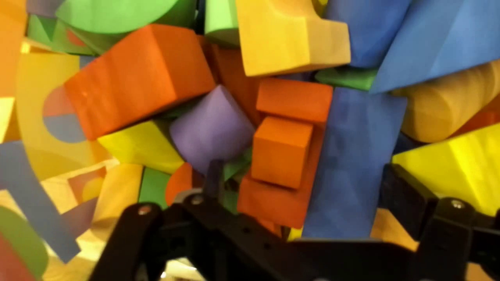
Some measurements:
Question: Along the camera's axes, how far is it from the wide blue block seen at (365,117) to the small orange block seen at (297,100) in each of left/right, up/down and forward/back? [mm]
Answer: 36 mm to the left, then 8 mm up, then 7 mm back

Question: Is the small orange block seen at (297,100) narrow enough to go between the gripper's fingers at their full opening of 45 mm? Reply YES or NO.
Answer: YES

